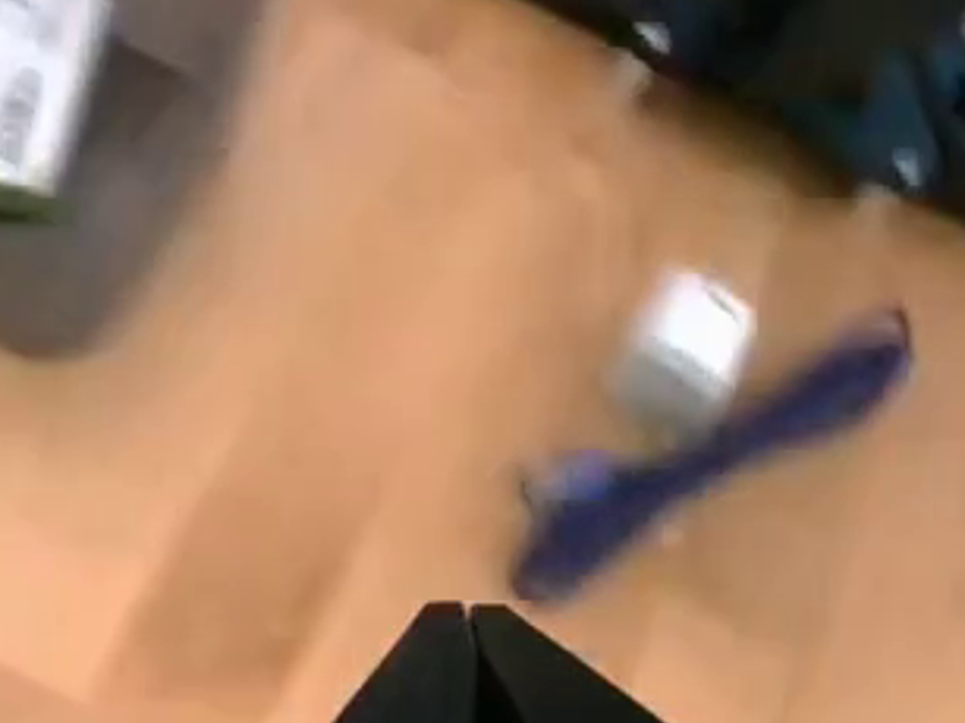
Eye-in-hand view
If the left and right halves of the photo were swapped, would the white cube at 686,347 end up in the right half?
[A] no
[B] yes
[A] no
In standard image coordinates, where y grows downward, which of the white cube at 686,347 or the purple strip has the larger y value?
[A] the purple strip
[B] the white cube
[A] the purple strip
